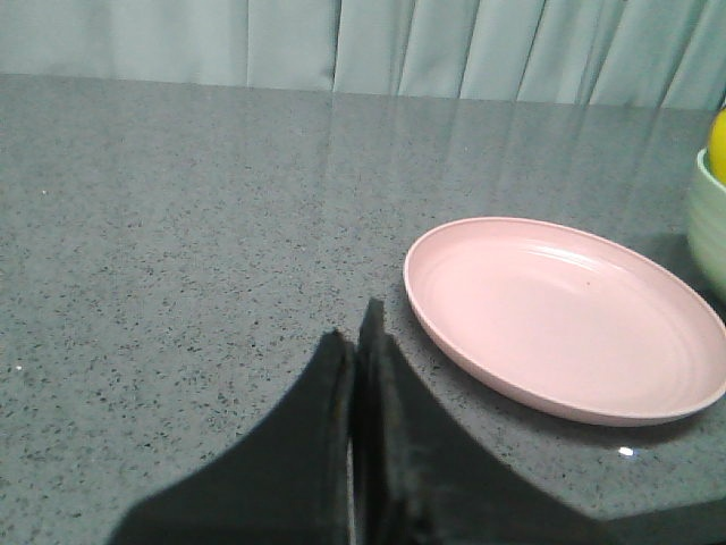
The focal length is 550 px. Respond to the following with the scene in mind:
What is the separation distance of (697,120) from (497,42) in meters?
0.34

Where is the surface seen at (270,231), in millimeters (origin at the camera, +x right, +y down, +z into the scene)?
(-72, -13, 428)

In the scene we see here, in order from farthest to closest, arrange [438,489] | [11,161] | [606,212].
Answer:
[606,212] > [11,161] > [438,489]

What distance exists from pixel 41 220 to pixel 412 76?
0.54 metres

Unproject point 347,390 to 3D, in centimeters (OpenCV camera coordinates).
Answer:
(-0.3, 2.7, 10.6)

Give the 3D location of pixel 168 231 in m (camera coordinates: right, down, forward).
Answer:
(-0.144, -0.012, 0.411)

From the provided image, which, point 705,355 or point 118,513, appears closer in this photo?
point 118,513

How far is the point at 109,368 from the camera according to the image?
289 millimetres

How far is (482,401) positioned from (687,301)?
0.555ft

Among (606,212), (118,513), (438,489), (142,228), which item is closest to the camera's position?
(438,489)

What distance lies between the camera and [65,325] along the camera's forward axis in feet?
1.03

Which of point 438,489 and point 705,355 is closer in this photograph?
point 438,489

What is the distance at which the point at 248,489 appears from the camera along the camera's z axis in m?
0.06

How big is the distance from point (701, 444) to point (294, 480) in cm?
30.0

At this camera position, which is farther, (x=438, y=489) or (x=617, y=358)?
(x=617, y=358)

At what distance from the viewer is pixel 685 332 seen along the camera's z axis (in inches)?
13.83

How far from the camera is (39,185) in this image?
44.8cm

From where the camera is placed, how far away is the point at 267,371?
0.982 ft

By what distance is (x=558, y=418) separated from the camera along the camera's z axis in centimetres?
29.4

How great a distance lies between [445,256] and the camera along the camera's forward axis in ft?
1.32

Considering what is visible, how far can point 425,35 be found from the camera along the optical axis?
76.6 cm

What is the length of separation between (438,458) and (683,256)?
47.1cm

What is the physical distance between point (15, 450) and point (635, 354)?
1.092 ft
